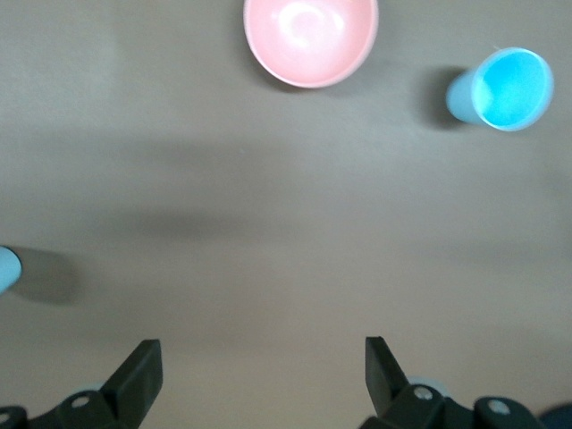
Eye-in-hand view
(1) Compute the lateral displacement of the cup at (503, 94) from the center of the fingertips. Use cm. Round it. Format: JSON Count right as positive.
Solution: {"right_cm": 26}
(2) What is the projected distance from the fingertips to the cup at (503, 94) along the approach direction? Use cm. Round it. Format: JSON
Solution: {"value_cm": 25}
